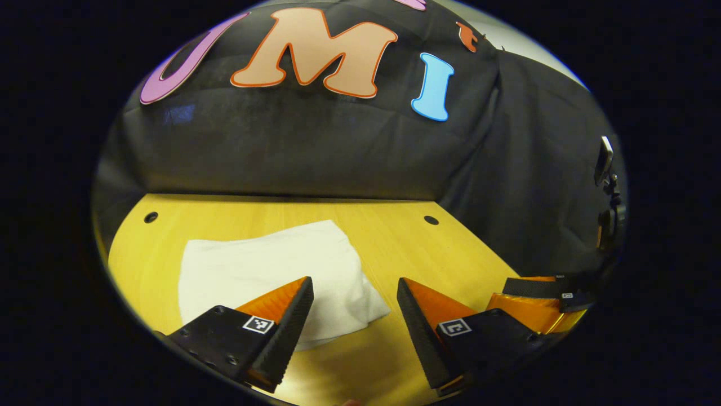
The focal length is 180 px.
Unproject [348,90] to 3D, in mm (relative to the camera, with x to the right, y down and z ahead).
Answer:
(-23, -273, 302)

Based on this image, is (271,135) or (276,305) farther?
(271,135)

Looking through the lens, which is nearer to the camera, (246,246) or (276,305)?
(276,305)

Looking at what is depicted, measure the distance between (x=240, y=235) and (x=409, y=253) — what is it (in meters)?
0.374

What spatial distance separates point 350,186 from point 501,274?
53.4 centimetres

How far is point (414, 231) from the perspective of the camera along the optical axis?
0.472m

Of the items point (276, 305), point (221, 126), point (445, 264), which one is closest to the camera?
point (276, 305)

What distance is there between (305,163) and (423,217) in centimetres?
39.2

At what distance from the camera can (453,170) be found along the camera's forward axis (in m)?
0.564

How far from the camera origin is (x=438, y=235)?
47.7 cm

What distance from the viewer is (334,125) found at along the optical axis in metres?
0.347

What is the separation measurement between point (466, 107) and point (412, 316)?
24.38 inches

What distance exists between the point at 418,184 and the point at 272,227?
1.457 ft

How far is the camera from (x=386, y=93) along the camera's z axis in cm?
32.9

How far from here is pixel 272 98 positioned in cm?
26.1

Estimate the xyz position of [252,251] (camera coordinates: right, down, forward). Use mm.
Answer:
(-188, 90, 266)

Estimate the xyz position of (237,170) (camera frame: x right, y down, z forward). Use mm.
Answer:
(-280, -93, 339)

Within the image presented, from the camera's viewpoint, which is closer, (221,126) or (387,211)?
(221,126)

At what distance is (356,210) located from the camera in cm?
49.1

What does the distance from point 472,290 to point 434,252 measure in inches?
5.93

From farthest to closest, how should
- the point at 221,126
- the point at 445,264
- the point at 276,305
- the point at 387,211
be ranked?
the point at 387,211 > the point at 445,264 > the point at 221,126 > the point at 276,305

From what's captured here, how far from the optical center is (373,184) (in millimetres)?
490

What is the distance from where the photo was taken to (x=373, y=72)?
0.285 meters
